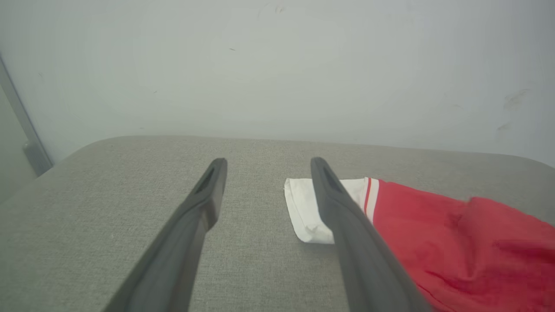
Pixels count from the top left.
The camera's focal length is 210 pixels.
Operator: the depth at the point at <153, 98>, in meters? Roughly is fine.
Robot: Approximately 0.57 meters.
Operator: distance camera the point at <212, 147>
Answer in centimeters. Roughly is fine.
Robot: It's roughly 41 centimeters from the lens.
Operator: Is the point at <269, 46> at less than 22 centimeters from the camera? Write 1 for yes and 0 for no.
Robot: 0
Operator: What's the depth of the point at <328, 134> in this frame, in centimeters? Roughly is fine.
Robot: Somewhere near 63 centimeters.
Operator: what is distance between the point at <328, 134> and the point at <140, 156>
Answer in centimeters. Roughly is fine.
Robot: About 48 centimeters, straight-line.
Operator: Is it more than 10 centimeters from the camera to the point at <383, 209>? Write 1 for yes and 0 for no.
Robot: 1
